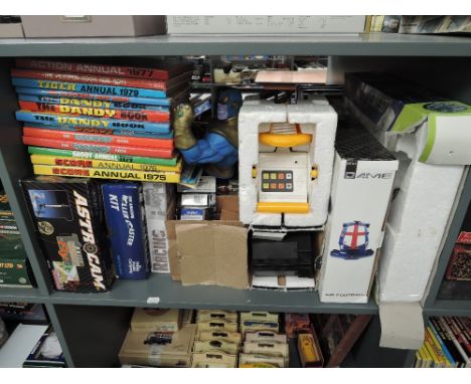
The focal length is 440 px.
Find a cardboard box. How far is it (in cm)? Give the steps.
Pixel: (262, 25)
Endpoints: (167, 25), (362, 25)
Size in the image = 362 − 167 = 195 px
Actual size ≈ 29.9 cm
Distance = focal length × actual size ÷ size in the image = 440 × 29.9 ÷ 195 = 67.5 cm
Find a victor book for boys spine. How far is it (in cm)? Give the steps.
Pixel: (100, 78)
Endpoints: (11, 74), (186, 80)
Size in the image = √((186 − 11)² + (80 − 74)²) = 175 px
Actual size ≈ 28.9 cm
Distance = focal length × actual size ÷ size in the image = 440 × 28.9 ÷ 175 = 72.7 cm
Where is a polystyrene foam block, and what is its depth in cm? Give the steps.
Pixel: (413, 216)
Endpoints: (409, 301), (425, 122)
Size in the image = √((425 − 409)² + (301 − 122)²) = 180 px
Actual size ≈ 29.0 cm
Distance = focal length × actual size ÷ size in the image = 440 × 29.0 ÷ 180 = 70.9 cm
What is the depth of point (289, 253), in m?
0.83
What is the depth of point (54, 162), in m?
0.78
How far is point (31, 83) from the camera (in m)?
0.73
